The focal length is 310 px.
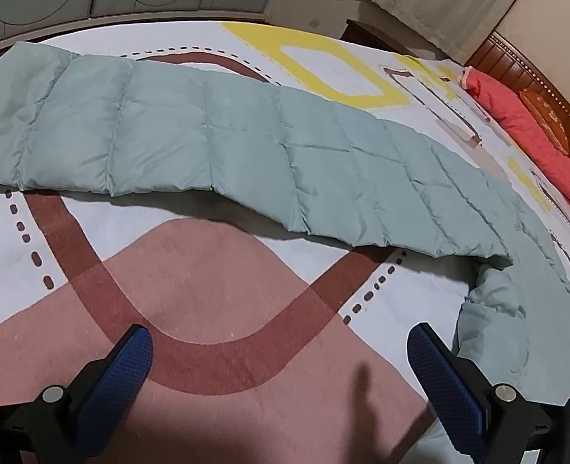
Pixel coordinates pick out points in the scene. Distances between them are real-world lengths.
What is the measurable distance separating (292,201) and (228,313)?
0.070m

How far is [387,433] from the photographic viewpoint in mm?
121

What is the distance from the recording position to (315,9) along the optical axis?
5.970ft

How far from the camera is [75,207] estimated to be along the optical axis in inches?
4.88

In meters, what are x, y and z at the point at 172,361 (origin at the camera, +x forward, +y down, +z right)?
(0.106, 0.049, -0.042)

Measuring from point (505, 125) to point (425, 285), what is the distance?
129.7 centimetres

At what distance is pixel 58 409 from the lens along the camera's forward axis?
0.053 meters

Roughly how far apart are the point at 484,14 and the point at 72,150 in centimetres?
193.2

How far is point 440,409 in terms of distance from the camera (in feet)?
0.257

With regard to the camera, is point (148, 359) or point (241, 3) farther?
point (241, 3)

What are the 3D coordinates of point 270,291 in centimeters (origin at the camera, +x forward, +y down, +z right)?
(14.2, 2.7, -0.7)

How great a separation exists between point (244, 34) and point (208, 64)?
4.43 inches

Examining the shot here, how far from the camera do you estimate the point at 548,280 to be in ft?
0.873

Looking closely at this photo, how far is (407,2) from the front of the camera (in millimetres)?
1364

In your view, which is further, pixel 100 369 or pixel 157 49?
pixel 157 49

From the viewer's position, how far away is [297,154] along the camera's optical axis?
19.2 centimetres

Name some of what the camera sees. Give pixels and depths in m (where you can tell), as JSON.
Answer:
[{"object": "red pillow", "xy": [535, 136], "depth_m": 1.007}, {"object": "big bed", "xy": [2, 279]}]

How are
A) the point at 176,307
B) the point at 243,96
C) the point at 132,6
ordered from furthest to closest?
the point at 132,6 > the point at 243,96 > the point at 176,307
